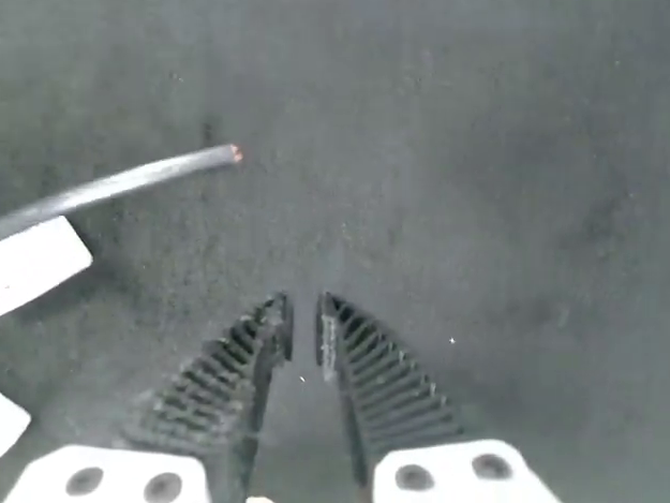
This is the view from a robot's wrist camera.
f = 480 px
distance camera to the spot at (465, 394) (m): 0.248
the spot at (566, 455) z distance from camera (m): 0.257
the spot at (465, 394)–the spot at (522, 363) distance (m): 0.033
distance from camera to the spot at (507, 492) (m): 0.072
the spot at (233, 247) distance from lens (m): 0.232
